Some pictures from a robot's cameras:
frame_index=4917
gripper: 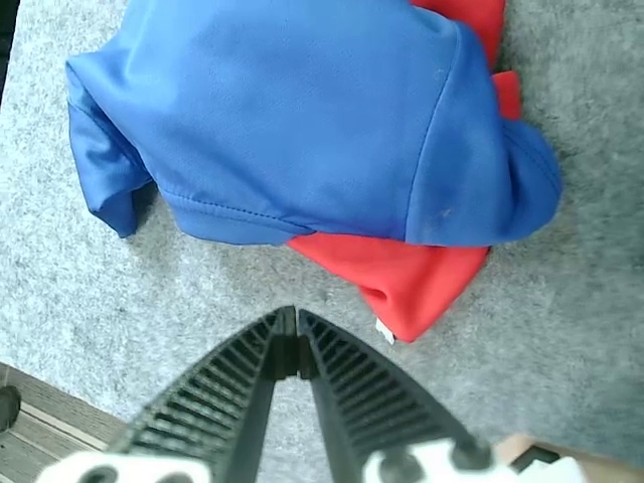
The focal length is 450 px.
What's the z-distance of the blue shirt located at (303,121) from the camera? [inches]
8.1in.
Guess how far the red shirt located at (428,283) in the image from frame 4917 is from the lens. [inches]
9.5in.
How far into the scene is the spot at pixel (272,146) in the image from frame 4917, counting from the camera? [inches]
8.4in.
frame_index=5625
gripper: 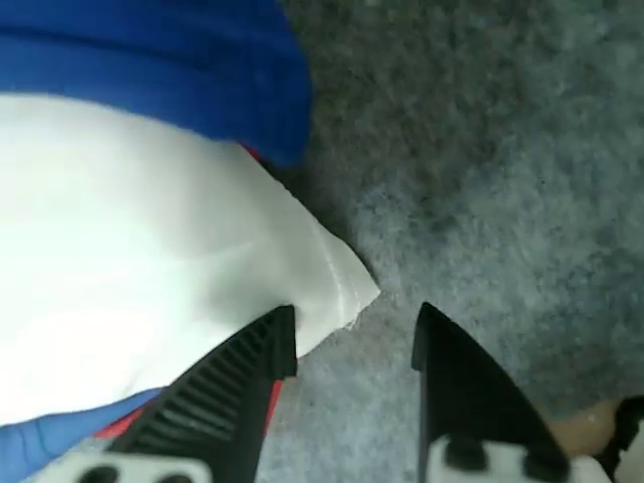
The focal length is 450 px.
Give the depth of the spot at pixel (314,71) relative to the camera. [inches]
4.9in.
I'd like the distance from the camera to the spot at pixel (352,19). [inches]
4.7in.
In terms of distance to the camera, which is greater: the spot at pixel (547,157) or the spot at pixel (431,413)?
The spot at pixel (547,157).
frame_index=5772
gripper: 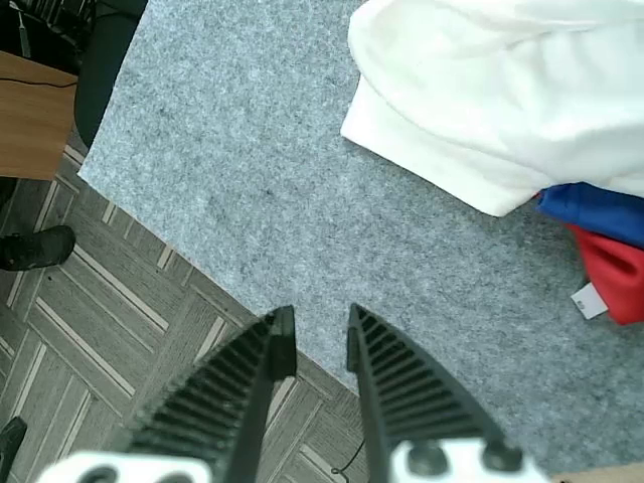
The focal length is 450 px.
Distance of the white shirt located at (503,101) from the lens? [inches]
8.4in.
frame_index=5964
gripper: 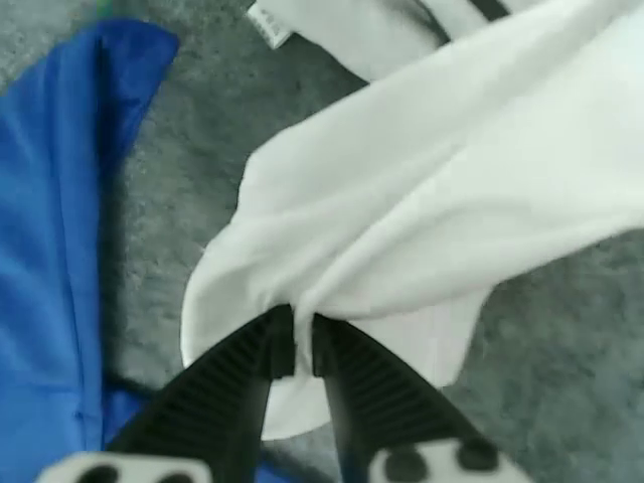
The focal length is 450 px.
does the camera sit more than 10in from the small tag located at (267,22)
No.
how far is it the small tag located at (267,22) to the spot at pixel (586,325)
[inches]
5.9in.
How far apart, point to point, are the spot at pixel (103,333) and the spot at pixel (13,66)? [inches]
3.9in.
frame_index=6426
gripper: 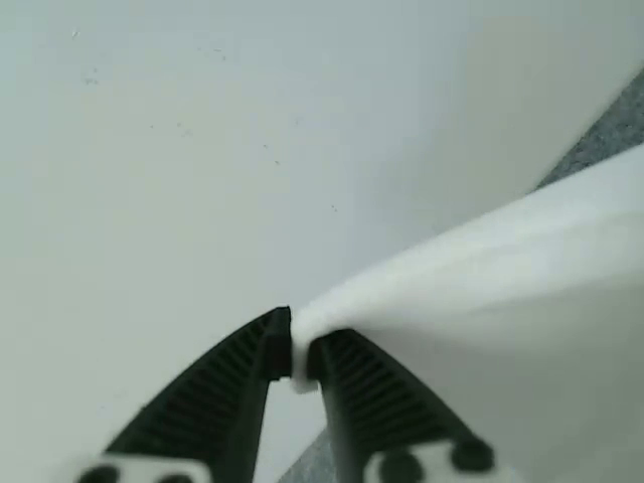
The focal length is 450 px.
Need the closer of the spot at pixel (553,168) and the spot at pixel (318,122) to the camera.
The spot at pixel (318,122).
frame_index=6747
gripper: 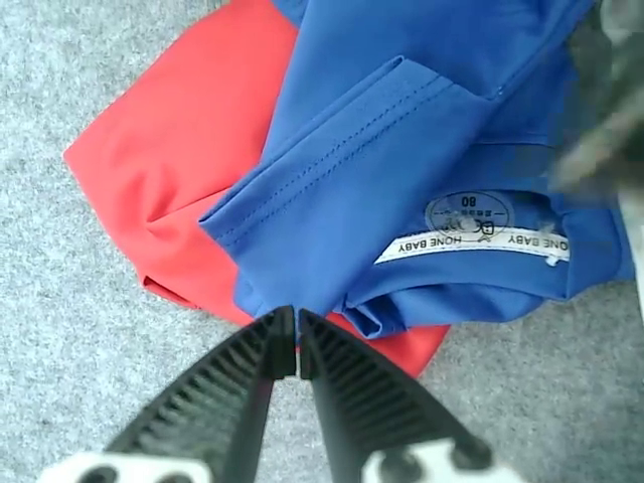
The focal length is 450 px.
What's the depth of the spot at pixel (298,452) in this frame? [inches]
9.7in.
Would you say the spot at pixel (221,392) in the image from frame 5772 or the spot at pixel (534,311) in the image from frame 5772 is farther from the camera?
The spot at pixel (534,311) in the image from frame 5772.
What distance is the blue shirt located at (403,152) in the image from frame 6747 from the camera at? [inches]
7.0in.
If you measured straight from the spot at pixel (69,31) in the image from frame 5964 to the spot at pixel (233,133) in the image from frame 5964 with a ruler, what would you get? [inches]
2.4in.
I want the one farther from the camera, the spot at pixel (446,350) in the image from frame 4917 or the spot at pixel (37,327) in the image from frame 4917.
The spot at pixel (37,327) in the image from frame 4917.
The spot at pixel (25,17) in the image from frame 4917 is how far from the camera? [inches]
14.6in.
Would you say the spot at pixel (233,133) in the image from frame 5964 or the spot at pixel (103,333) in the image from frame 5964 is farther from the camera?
The spot at pixel (103,333) in the image from frame 5964.
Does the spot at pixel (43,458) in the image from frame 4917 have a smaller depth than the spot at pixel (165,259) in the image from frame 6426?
No.
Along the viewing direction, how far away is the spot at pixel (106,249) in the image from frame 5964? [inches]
6.6in.
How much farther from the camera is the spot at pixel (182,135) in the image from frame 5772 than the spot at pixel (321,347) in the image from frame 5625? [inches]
6.9in.
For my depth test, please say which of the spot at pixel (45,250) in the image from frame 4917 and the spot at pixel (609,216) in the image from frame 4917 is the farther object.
The spot at pixel (45,250) in the image from frame 4917.
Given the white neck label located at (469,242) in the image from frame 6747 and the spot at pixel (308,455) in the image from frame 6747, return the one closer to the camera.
The white neck label located at (469,242) in the image from frame 6747.
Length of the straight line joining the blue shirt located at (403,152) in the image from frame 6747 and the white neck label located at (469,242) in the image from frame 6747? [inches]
2.0in.
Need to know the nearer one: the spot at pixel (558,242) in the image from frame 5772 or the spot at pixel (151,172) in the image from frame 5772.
The spot at pixel (558,242) in the image from frame 5772.
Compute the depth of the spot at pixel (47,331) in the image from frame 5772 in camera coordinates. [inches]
54.7in.
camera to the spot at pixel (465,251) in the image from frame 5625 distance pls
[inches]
5.7in.
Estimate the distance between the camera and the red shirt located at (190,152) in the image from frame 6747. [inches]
8.2in.
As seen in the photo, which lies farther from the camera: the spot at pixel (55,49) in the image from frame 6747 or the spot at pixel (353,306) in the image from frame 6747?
The spot at pixel (55,49) in the image from frame 6747.
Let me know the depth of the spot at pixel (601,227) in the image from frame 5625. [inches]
5.5in.
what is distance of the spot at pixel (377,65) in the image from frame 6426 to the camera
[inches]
11.2in.
